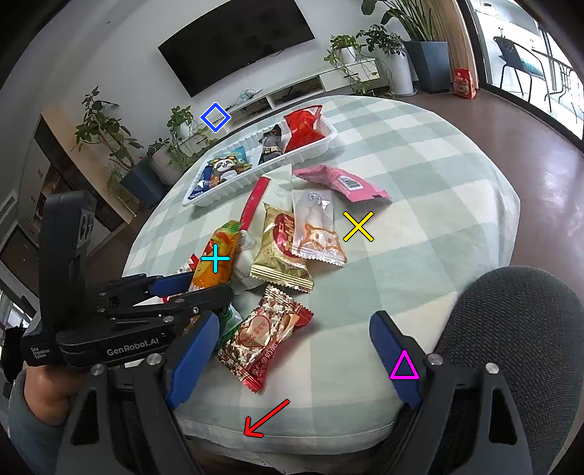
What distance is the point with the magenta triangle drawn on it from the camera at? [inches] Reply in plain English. The point with the magenta triangle drawn on it sits about 2.8 inches away.
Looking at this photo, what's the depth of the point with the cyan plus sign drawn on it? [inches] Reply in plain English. It's 6.7 inches away.
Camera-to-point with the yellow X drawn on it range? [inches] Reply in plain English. I'd estimate 7.6 inches.
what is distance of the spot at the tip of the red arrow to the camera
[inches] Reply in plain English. Close to 4.5 inches.
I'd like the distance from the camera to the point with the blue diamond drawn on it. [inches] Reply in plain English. It's about 70.7 inches away.
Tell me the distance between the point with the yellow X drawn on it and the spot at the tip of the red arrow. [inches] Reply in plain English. That's roughly 7.5 inches.
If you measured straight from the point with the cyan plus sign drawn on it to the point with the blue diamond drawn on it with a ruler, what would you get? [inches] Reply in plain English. ~87.1 inches
